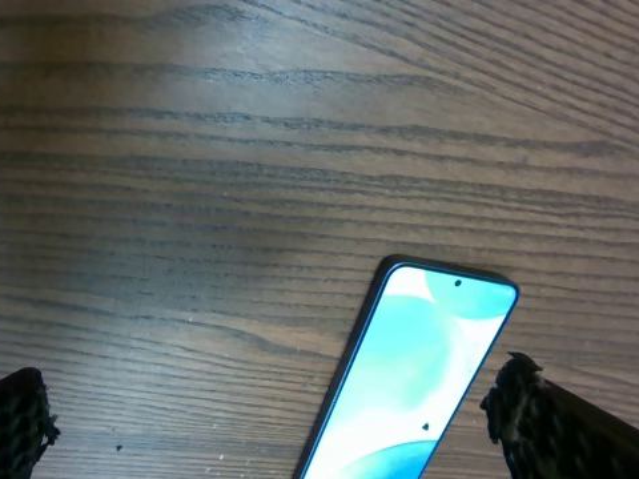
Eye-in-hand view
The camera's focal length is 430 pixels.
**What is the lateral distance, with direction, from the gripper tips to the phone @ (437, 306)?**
right by 3.4 in

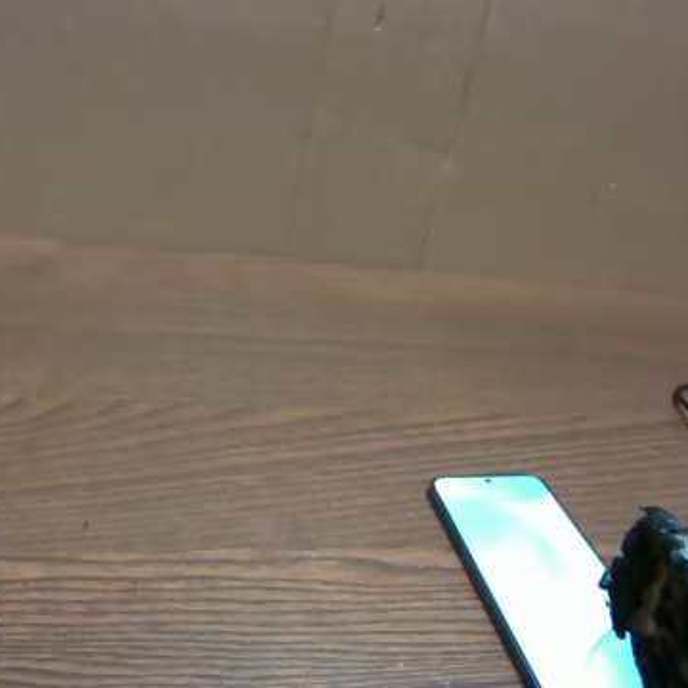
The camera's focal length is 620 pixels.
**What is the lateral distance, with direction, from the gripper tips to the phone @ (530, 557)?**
right by 5.2 in

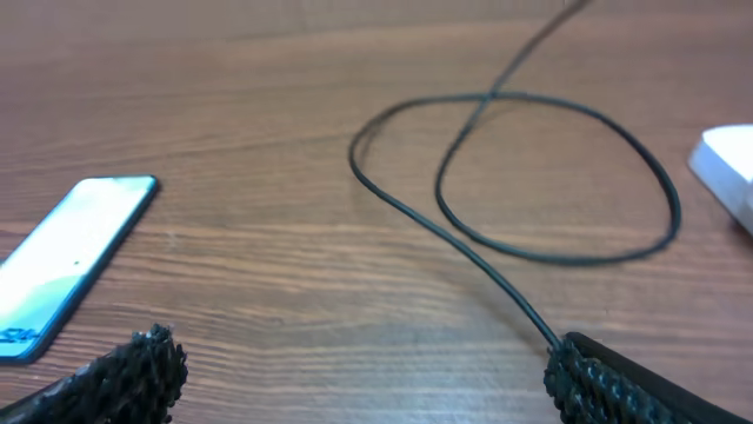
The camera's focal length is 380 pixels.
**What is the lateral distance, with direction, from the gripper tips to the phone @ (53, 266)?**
left by 8.7 in

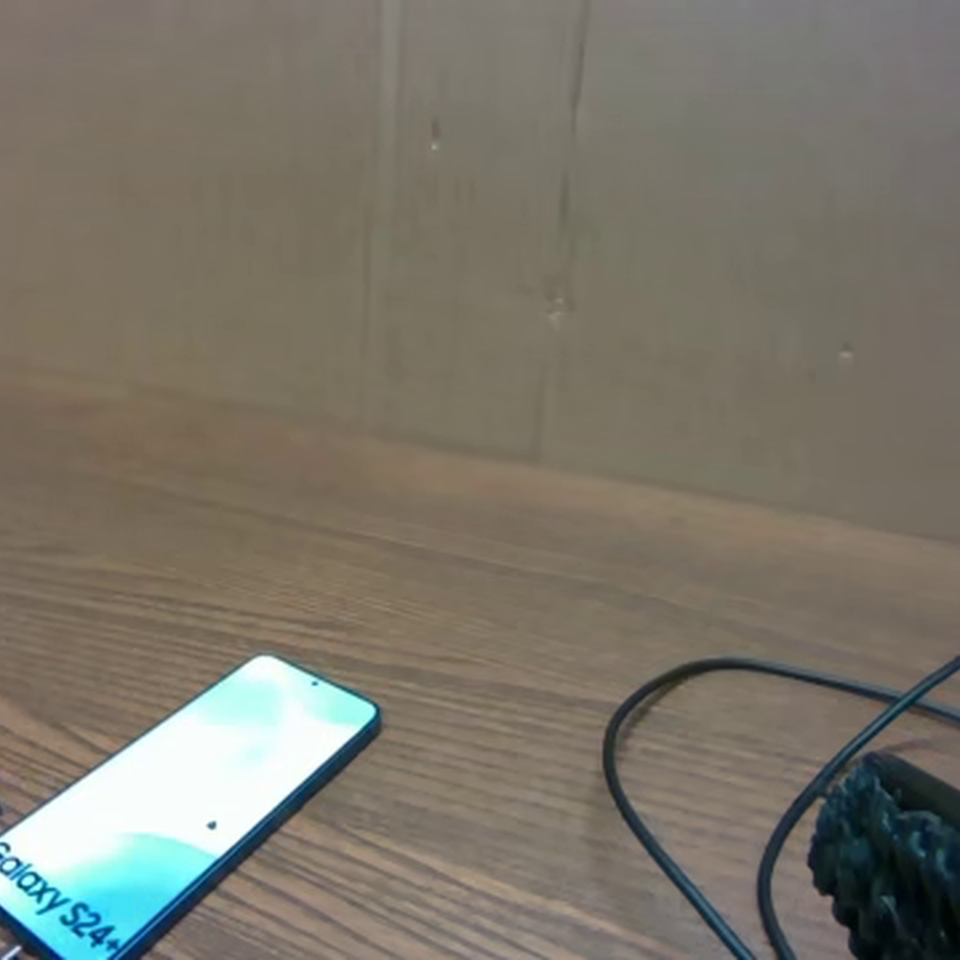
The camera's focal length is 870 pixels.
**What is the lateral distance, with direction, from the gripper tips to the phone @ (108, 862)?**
left by 4.4 in

